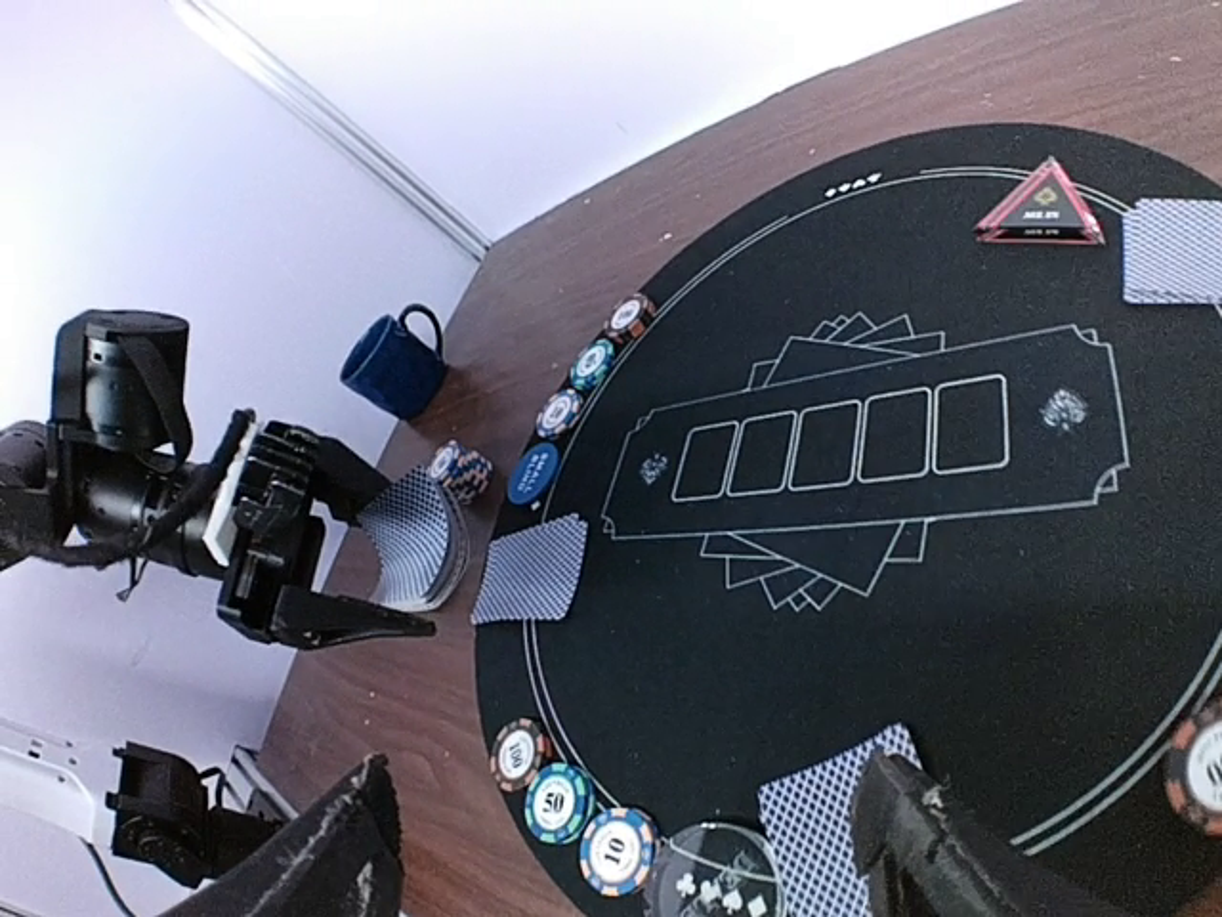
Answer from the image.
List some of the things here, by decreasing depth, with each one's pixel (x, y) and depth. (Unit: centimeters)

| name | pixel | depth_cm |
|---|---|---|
| blue mug | [388, 367] | 62.9 |
| poker chip | [594, 362] | 46.4 |
| poker chip | [560, 413] | 45.6 |
| poker chip | [631, 319] | 45.5 |
| poker chip | [535, 470] | 44.2 |
| playing card | [535, 572] | 38.9 |
| poker chip | [522, 749] | 30.7 |
| poker chip | [560, 803] | 27.3 |
| black poker mat | [894, 438] | 27.1 |
| red triangular box | [1047, 207] | 26.0 |
| poker chip | [617, 853] | 24.0 |
| poker chip | [715, 868] | 21.1 |
| playing card | [806, 812] | 20.5 |

